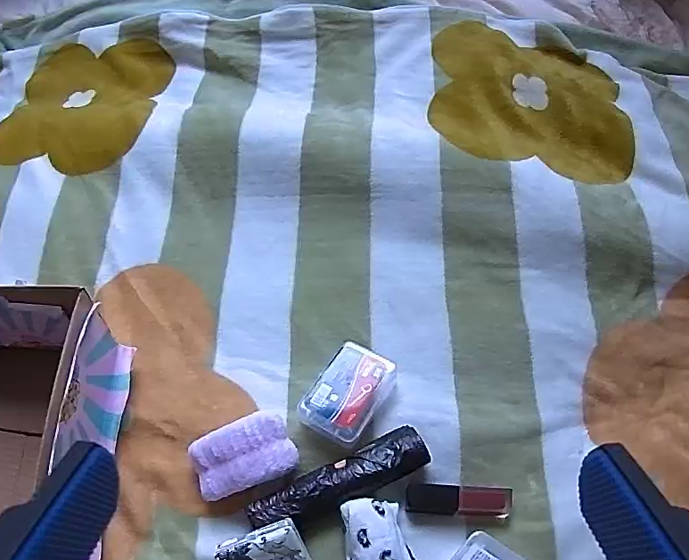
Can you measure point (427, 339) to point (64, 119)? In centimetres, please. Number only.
50.9
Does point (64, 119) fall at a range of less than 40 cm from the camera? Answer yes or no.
No
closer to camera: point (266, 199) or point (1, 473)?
point (1, 473)
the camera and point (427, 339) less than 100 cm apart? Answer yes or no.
Yes
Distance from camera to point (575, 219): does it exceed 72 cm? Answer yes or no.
No
